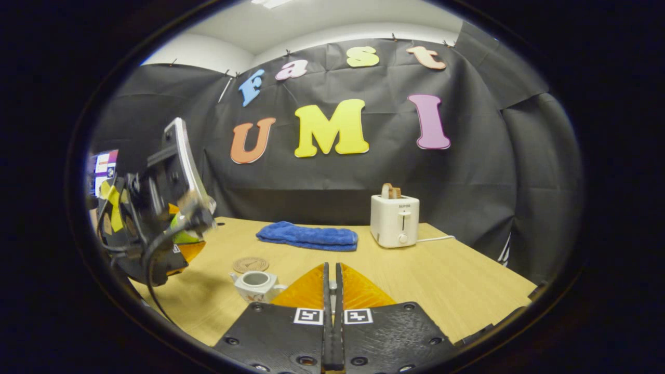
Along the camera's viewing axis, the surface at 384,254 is 421 mm out.
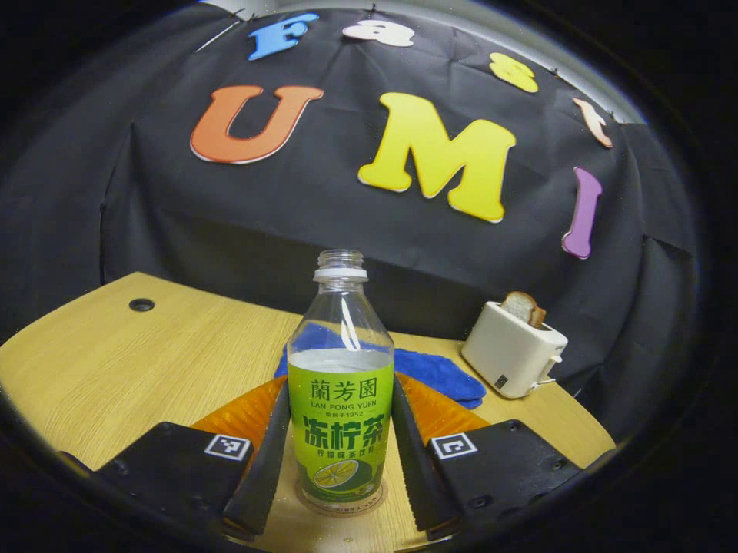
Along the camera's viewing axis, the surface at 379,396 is 111 mm out.
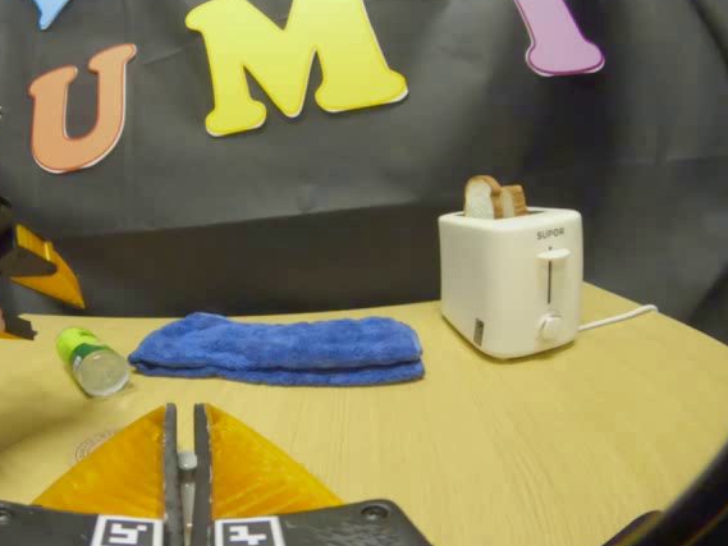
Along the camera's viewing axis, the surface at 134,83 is 636 mm out.
